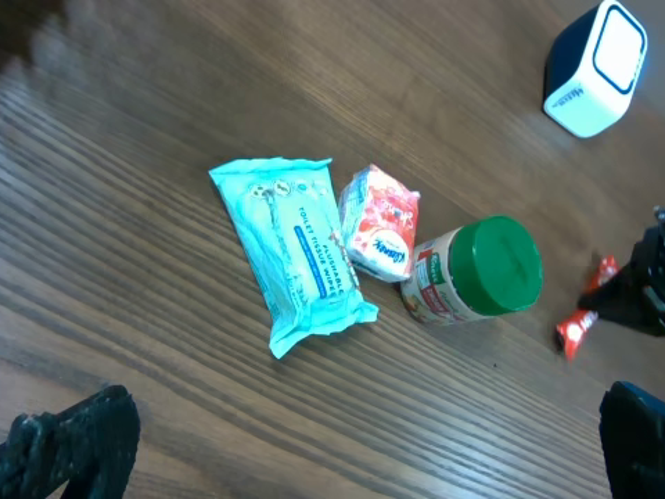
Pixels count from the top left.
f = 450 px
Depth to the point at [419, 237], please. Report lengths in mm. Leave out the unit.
370
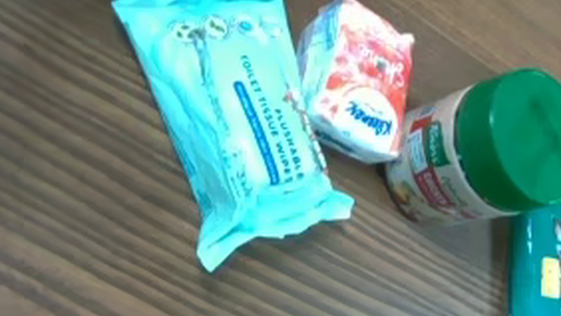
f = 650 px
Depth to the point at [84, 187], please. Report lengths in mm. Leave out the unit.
280
